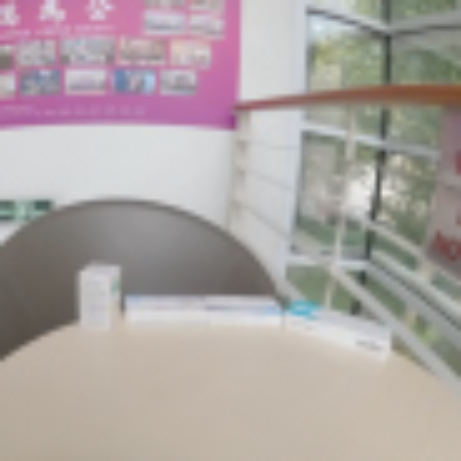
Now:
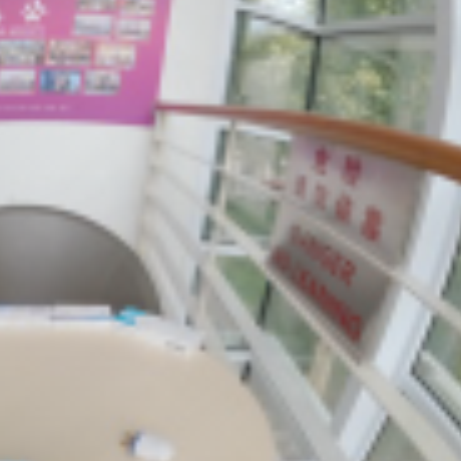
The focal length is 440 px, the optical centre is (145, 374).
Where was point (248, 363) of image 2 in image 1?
hidden
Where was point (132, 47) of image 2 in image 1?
[207, 46]
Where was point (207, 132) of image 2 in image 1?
[296, 132]
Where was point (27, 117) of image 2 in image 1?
[101, 120]
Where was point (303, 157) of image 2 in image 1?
out of view
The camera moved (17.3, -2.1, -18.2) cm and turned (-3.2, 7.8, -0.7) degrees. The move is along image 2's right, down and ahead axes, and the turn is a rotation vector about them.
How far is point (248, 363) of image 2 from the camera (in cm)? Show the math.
Match in image 1: hidden, so can't triangulate
Depth ≈ 342.1 cm
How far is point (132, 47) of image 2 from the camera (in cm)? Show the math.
Match in image 1: (207, 46)
Lens distortion: too large to triangulate
Depth ≈ 189.3 cm
